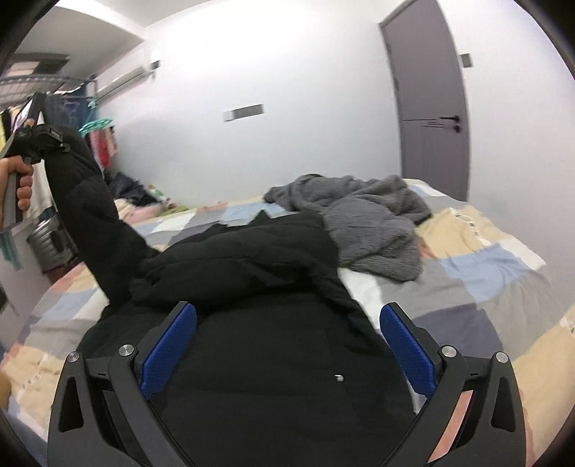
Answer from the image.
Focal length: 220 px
the grey fleece garment camera depth = 44 cm.
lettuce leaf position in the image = Can't see any lettuce leaf.
pixel of the grey door = [427, 100]
Euclidean the point at [407, 344]–the point at [248, 380] = 19 cm.
camera-to-large black padded jacket at [258, 273] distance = 33 cm.
